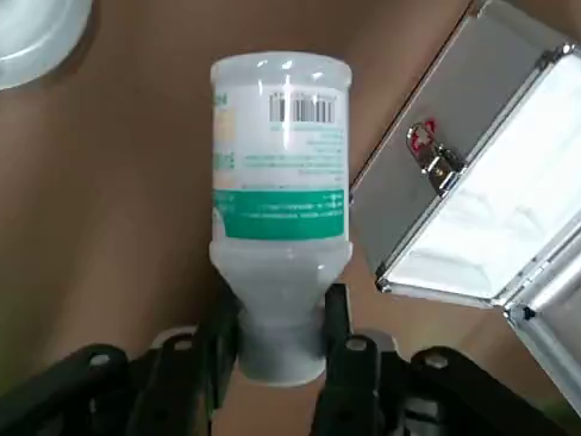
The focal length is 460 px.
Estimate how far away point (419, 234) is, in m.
0.37
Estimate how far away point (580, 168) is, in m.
0.38
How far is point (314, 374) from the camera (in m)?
0.14
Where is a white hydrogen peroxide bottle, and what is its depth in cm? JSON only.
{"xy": [280, 245], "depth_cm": 12.9}
